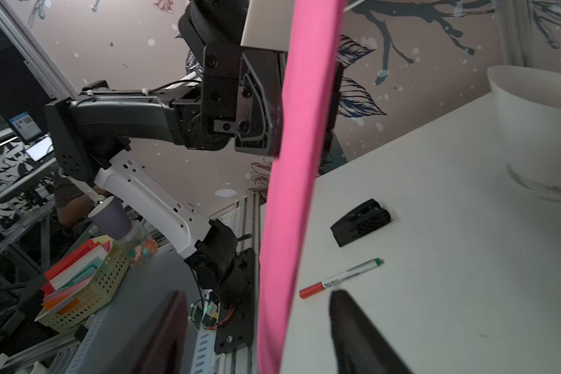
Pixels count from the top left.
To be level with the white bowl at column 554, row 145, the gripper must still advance 0.236 m.
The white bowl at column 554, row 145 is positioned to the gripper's right.
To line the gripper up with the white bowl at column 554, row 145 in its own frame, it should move 0.364 m to the right and 0.055 m down.
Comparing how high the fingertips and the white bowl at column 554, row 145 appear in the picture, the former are lower.
